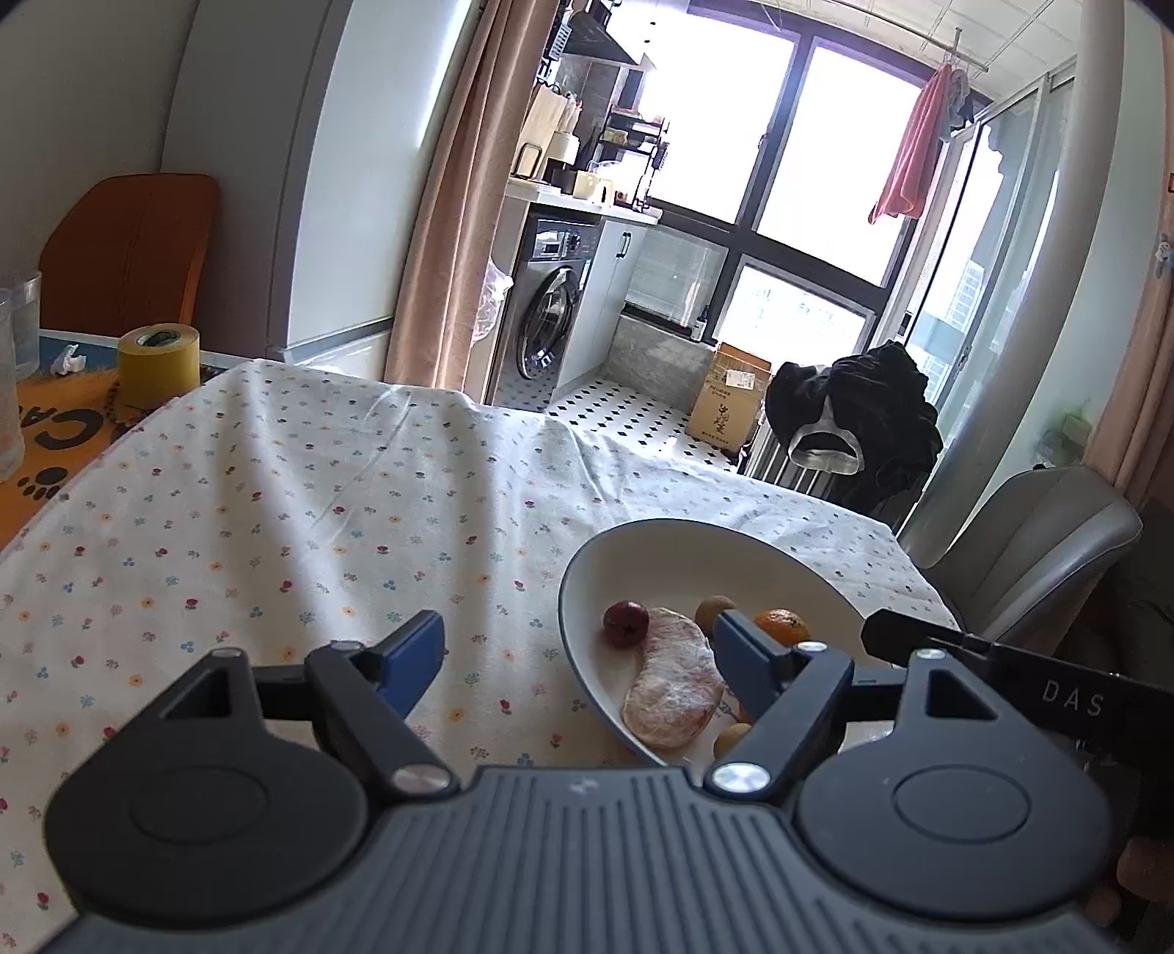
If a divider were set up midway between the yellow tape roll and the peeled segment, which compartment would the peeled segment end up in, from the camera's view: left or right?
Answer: right
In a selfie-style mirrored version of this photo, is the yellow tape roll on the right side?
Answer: yes
